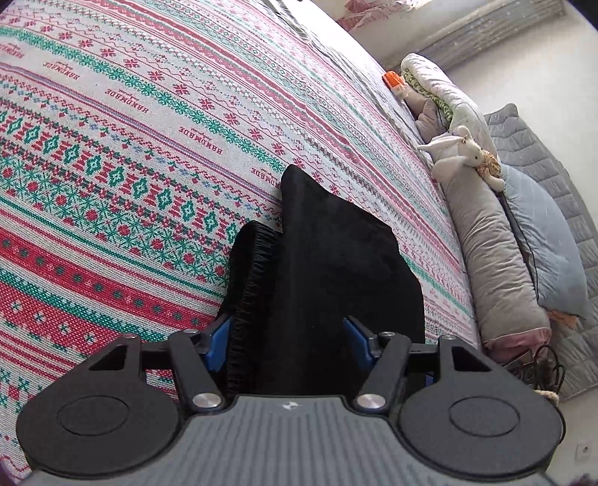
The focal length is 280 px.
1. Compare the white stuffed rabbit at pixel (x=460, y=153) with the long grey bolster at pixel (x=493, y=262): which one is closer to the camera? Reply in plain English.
The long grey bolster, by the look of it.
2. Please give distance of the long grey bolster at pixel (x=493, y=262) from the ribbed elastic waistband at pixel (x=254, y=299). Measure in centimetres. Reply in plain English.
Close to 72.6 centimetres.
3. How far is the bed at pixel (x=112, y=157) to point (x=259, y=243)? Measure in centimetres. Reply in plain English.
My estimate is 11.5 centimetres.
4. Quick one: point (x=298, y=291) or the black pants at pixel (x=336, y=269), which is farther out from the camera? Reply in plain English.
The black pants at pixel (x=336, y=269) is more distant.
